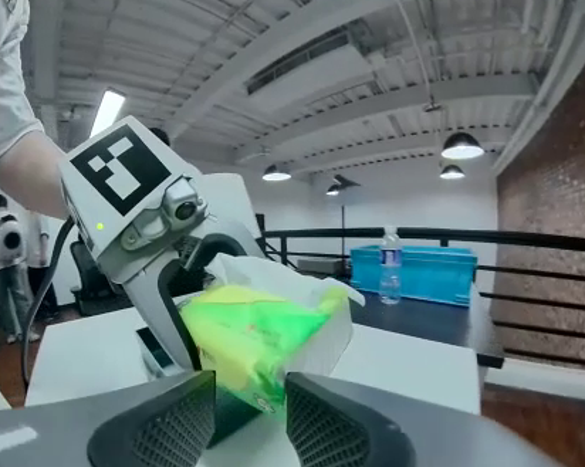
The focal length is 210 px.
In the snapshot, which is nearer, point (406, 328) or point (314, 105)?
point (406, 328)

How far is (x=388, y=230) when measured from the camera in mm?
632

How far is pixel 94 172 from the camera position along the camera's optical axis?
4.00 inches

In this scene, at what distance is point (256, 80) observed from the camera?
256.6 cm

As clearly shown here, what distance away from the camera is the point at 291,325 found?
0.392 feet

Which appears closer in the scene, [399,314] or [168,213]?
[168,213]

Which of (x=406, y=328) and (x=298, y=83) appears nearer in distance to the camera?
(x=406, y=328)

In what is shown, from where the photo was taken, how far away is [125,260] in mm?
122

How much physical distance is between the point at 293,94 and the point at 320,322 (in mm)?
3166

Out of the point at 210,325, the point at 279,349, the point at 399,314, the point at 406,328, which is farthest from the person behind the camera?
the point at 399,314

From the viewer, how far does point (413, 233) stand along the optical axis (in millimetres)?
1468

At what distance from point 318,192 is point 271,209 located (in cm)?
151.7

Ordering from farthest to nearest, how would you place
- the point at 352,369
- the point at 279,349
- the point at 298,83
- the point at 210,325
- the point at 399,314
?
the point at 298,83
the point at 399,314
the point at 352,369
the point at 210,325
the point at 279,349

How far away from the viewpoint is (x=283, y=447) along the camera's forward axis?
0.499ft

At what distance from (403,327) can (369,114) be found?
346.8 cm

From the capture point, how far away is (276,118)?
3679 millimetres

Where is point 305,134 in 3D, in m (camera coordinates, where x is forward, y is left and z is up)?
(3.751, -0.272, 1.751)

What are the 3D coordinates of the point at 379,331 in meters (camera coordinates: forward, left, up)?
(0.419, -0.191, -0.198)

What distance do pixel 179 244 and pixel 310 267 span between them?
99.7 centimetres

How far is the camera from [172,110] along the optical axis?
2832mm

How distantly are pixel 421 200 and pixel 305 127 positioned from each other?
9.939 feet

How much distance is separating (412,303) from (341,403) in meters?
0.66

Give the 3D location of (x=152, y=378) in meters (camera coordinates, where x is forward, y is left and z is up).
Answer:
(0.230, 0.204, -0.215)
